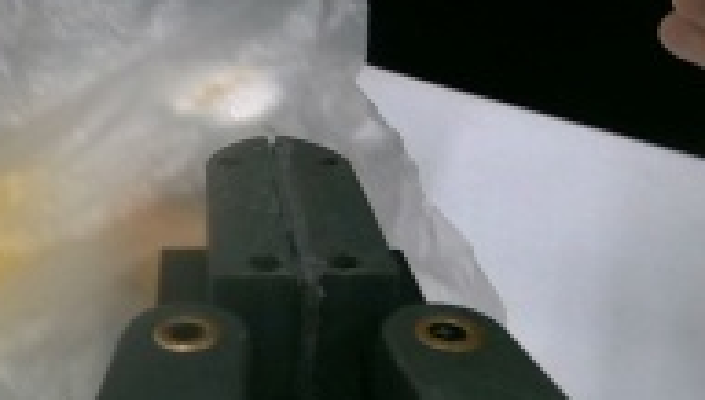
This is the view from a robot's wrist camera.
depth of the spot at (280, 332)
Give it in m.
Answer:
I'd say 0.081 meters.
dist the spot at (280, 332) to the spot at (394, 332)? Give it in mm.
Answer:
I'd say 12 millimeters.
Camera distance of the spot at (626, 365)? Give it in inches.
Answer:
It's about 15.1 inches away.
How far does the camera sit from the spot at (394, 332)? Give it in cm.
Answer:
Roughly 7.6 centimeters.
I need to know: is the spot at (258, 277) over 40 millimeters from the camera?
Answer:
yep
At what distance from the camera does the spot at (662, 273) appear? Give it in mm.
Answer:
443 millimeters or so.
